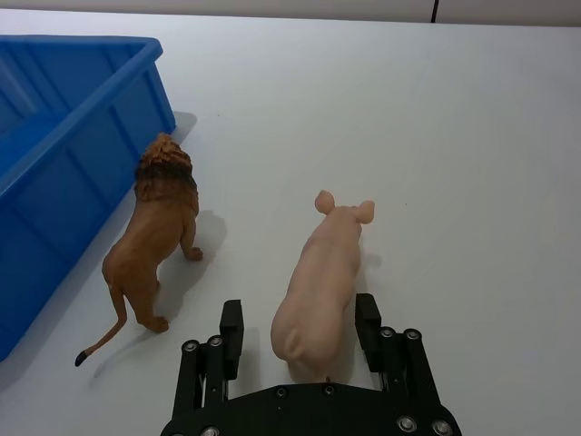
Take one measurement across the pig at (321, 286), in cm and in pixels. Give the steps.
Physical size ≈ 3.0 cm
Opposite edges: (290, 278), (354, 295)
Size in pixels = √((354 − 290)² + (295 − 278)²) = 66 px
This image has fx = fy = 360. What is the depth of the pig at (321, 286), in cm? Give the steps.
Distance = focal length × physical size ÷ size in pixels = 360 × 3.0 ÷ 66 = 16.4 cm
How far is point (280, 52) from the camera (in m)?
0.398
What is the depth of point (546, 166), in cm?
25.2
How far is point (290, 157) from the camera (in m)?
0.282
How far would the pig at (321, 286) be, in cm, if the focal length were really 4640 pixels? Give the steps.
Distance = focal length × physical size ÷ size in pixels = 4640 × 3.0 ÷ 66 = 210.9 cm
